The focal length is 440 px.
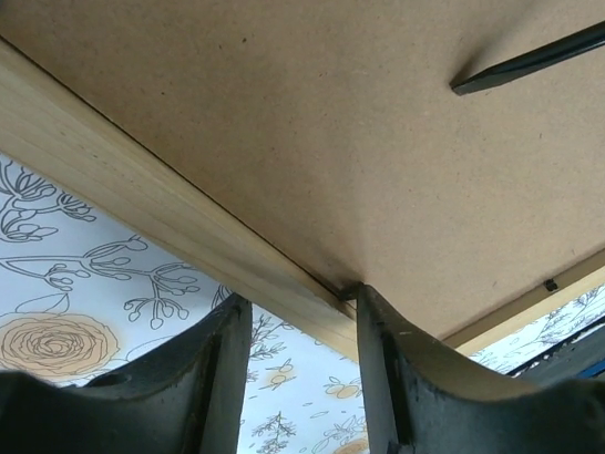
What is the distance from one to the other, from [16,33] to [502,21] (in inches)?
3.84

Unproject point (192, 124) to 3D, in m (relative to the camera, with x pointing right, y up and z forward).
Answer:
(-0.024, 0.022, 0.096)

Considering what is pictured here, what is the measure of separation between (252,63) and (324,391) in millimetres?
172

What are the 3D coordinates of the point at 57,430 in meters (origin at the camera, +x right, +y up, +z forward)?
(-0.022, -0.018, 0.038)

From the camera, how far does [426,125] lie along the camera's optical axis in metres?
0.11

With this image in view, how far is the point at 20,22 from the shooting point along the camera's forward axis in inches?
2.96

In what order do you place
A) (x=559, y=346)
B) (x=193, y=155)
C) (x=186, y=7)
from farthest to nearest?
(x=559, y=346) → (x=193, y=155) → (x=186, y=7)

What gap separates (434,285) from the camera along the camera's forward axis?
0.16 metres

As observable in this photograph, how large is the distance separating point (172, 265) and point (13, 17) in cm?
7.5

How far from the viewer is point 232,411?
0.10 m

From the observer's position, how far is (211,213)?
0.11 meters

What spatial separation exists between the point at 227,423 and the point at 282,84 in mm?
78

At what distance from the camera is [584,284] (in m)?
0.18

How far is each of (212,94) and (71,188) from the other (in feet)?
0.12

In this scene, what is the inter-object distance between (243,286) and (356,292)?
0.04 m

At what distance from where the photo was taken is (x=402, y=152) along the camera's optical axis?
11.5 centimetres

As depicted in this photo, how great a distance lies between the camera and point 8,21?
0.07m

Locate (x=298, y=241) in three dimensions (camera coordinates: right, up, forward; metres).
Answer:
(-0.001, -0.004, 0.129)

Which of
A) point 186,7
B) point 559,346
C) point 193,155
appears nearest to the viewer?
point 186,7

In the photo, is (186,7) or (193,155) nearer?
(186,7)

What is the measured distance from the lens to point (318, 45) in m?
0.09

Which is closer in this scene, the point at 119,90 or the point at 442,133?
the point at 119,90

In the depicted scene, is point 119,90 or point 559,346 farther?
point 559,346
